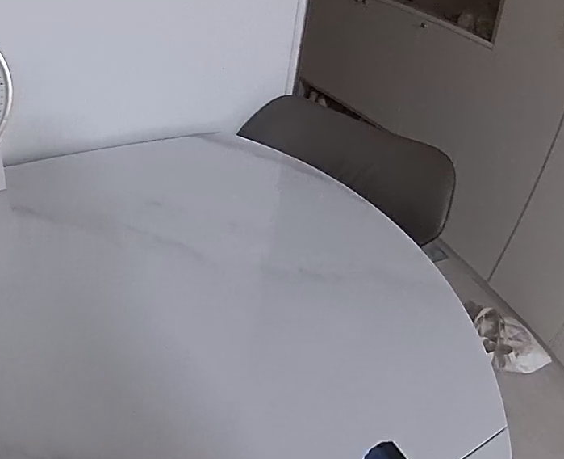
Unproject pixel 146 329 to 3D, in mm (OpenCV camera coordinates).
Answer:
(-159, 117, 561)

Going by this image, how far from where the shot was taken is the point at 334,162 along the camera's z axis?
1021 mm

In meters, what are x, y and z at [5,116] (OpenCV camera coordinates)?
(-0.435, -0.201, 0.710)

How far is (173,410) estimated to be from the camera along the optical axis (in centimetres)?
47.8

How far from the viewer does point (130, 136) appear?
94.9 centimetres

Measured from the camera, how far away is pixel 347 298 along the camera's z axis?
2.255ft

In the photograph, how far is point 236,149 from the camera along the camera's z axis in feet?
3.27

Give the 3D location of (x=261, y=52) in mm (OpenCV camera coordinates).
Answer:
(-29, -377, 1021)

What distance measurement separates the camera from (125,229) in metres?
0.71

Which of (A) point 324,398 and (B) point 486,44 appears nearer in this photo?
(A) point 324,398

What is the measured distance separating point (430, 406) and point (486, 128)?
66.82 inches

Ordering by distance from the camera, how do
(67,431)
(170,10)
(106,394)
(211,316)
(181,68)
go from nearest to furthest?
(67,431) → (106,394) → (211,316) → (170,10) → (181,68)

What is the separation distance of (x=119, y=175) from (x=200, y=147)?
19.9cm

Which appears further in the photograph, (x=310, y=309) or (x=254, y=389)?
(x=310, y=309)

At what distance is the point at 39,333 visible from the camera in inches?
20.37

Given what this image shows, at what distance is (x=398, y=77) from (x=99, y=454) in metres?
2.25

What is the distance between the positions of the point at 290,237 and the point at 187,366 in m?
0.31

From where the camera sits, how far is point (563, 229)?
1737 mm

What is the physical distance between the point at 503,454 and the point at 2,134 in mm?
915

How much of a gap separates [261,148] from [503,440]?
710 mm

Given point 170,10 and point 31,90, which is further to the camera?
point 170,10

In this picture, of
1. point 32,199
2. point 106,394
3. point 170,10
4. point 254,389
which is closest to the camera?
point 106,394

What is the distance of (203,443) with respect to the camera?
0.46 meters
